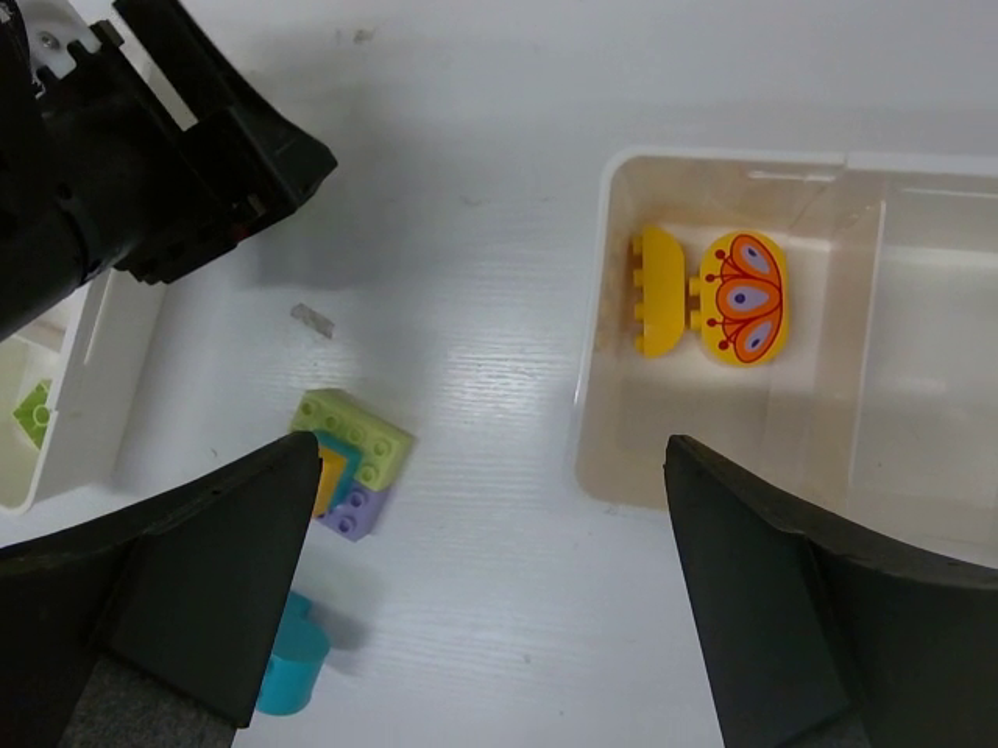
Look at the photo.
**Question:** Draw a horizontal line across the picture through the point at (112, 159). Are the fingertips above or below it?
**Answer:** below

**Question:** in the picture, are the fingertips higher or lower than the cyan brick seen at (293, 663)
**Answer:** higher

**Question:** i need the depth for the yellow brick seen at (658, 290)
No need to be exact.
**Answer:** 289 millimeters

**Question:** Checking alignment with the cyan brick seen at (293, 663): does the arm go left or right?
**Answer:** left

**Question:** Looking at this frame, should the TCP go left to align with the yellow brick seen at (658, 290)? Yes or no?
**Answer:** no

